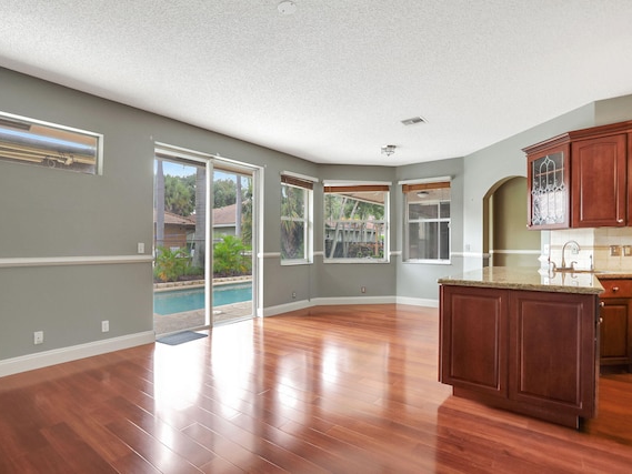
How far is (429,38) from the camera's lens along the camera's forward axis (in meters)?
2.63

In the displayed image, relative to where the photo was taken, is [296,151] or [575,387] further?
[296,151]

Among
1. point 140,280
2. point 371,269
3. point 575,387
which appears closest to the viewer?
point 575,387

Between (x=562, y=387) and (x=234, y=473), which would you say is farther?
(x=562, y=387)

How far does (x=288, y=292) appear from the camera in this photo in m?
6.11

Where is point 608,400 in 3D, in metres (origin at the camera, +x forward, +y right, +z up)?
(2.74, 2.20, -1.23)

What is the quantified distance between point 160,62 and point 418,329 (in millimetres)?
4217

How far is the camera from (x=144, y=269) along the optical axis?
4102 mm

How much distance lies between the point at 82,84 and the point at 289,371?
3.31 m

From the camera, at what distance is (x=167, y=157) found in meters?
4.46

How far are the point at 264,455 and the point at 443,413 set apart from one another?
1.26 meters

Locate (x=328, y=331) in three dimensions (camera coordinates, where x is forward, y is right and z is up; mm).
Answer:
(4747, 159, -1237)

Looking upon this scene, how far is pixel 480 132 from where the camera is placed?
4896 mm

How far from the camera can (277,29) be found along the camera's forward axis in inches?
99.7

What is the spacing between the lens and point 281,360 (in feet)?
11.7

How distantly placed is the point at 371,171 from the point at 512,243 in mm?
2742

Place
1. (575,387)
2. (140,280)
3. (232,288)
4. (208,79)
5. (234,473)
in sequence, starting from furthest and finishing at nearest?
(232,288) > (140,280) > (208,79) > (575,387) > (234,473)

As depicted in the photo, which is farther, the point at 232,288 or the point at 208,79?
the point at 232,288

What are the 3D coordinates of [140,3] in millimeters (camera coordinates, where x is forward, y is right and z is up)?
(2261, -1099, 1461)

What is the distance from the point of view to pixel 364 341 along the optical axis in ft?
14.0

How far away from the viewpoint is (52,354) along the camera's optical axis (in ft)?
11.1

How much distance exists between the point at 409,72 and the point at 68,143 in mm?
3330

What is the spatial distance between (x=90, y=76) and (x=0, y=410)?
9.02 ft
